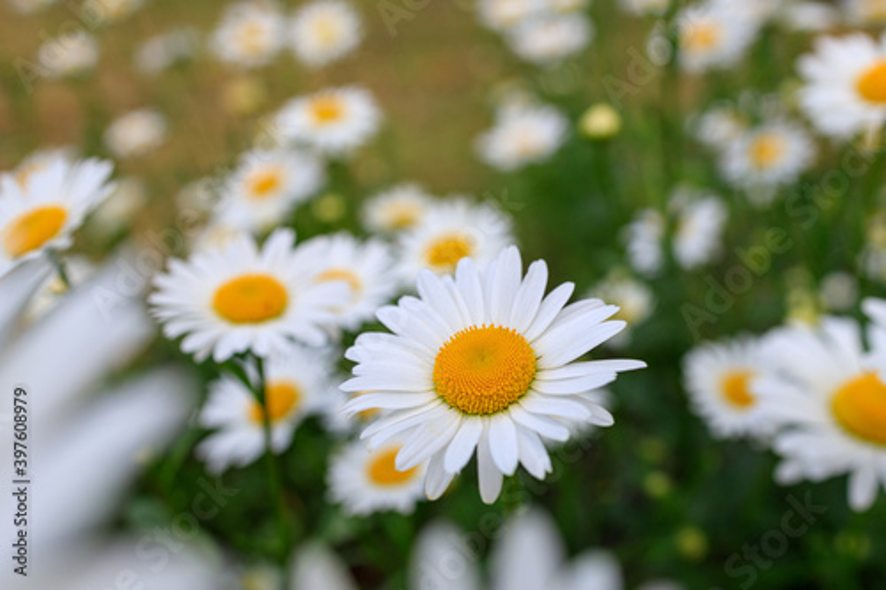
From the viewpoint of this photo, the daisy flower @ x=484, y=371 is 221 millimetres away.
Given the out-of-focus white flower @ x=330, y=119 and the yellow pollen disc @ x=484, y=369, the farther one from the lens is the out-of-focus white flower.
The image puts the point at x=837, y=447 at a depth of 293 millimetres.
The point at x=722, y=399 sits 390 millimetres from the camera.
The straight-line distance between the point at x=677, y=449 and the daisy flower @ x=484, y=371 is 231 millimetres.
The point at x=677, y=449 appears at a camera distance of 435 millimetres.
